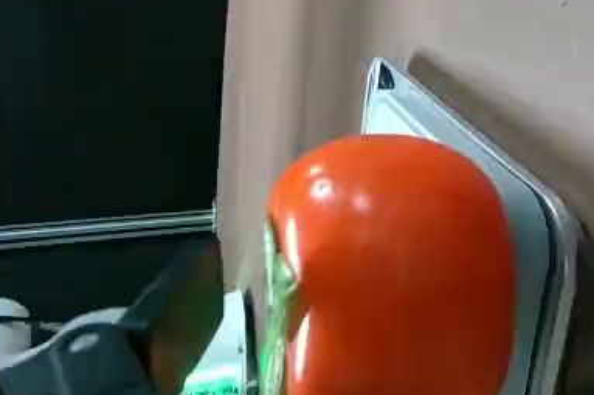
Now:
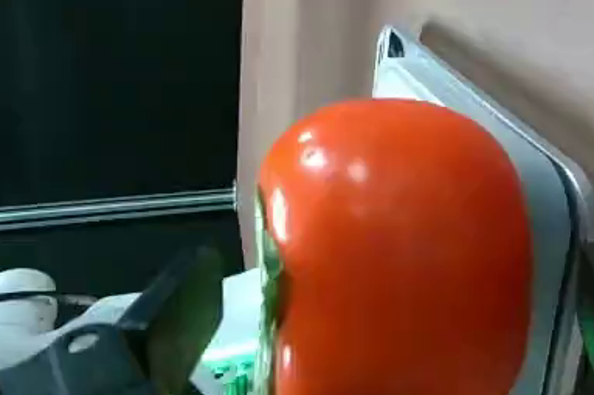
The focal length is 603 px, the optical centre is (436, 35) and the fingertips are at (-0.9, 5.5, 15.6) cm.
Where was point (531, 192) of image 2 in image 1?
[515, 220]
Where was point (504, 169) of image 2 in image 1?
[492, 200]
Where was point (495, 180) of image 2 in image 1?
[484, 210]
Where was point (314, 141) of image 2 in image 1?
[323, 175]
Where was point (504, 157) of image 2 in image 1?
[493, 189]
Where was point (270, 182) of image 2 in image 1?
[283, 211]
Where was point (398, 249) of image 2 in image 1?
[398, 271]
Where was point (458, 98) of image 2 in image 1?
[444, 128]
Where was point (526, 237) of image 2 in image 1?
[510, 260]
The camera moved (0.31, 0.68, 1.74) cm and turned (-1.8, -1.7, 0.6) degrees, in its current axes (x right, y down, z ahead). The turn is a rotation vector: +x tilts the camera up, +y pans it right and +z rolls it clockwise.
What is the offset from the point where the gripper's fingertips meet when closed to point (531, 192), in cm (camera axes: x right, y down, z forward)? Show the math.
In image 1: (515, 220)
Lens distortion: small
With the camera's turn undone = (515, 220) rotated by (1.8, 1.7, -0.6) degrees = (534, 199)
Parallax in y = 199 − 192 = 7 px, too small to triangulate
Depth ≈ 16.9 cm
Right of the camera = (x − centre x) × depth / focal length = (531 − 436) × 16.9 / 603 = 2.7 cm
Down from the camera = (y − centre y) × depth / focal length = (192 − 35) × 16.9 / 603 = 4.4 cm
From the fingertips = (right, down, depth) − fingertips = (2.7, 4.4, 16.9) − (-0.9, 5.5, 15.6) = (3.6, -1.1, 1.3) cm
Between the fingers? maybe
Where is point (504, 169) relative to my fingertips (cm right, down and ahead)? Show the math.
In image 1: (492, 200)
Lens distortion: small
With the camera's turn undone = (492, 200) rotated by (1.8, 1.7, -0.6) degrees = (511, 180)
Parallax in y = 180 − 169 = 11 px
Pixels from centre = 180 − 35 = 145 px
Depth = (focal length × move down − pixels from centre × move ahead) / parallax = (603 × 0.68 − 145 × 1.74) / 11 = (410.04 − 252.3) / 11 = 157.74 / 11 = 14.3 cm
Right of the camera = (x − centre x) × depth / focal length = (504 − 436) × 14.3 / 603 = 1.6 cm
Down from the camera = (y − centre y) × depth / focal length = (169 − 35) × 14.3 / 603 = 3.2 cm
From the fingertips = (right, down, depth) − fingertips = (1.6, 3.2, 14.3) − (-0.9, 5.5, 15.6) = (2.5, -2.3, -1.3) cm
Between the fingers? no
